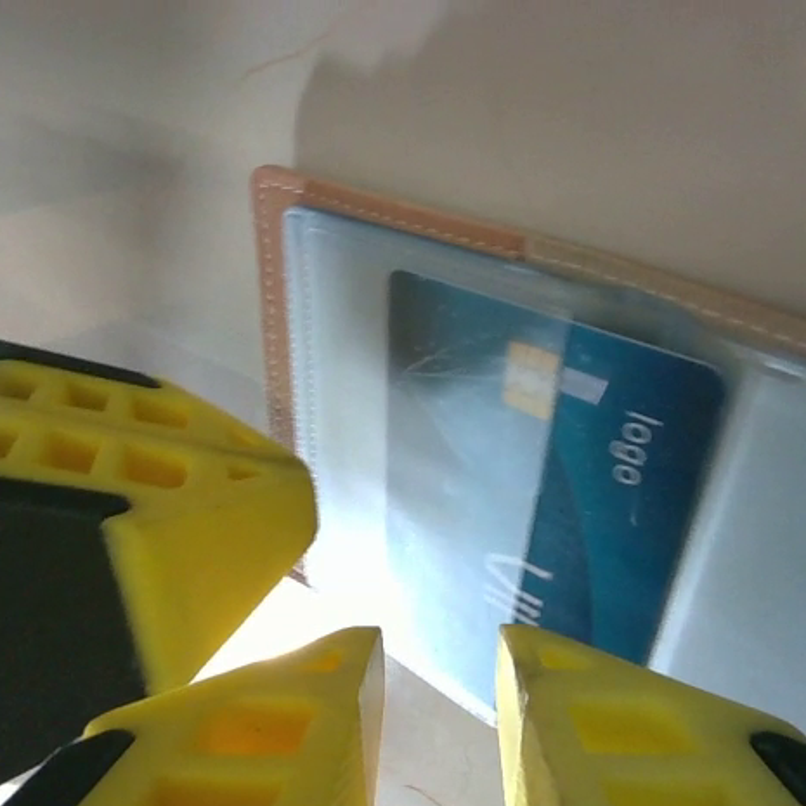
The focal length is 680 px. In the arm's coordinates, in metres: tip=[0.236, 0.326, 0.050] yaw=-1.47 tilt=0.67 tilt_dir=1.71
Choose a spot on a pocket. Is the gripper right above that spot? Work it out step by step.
Pocket: at (574, 460)
Going straight down, the gripper lands at: (550, 552)
Gap right in the image ≈ 0.002 m
Gap up in the image ≈ 0.019 m
Image right, in the arm's axes = (cos(yaw), sin(yaw)) = (cos(-1.47), sin(-1.47)) = (0.101, -0.995)
Image up, in the arm's axes = (-sin(yaw), cos(yaw)) = (0.995, 0.101)
Move = gap right × image right + gap up × image up = 0.002 × (0.101, -0.995) + 0.019 × (0.995, 0.101) = (0.019, 0.000) m
Goal = tip + move = (0.236, 0.326) + (0.019, 0.000) = (0.255, 0.326) m
Distance to move = √(0.019² + 0.000²) = 0.019 m
Lined up (within 0.02 m)? 0.019 < 0.02, so yes
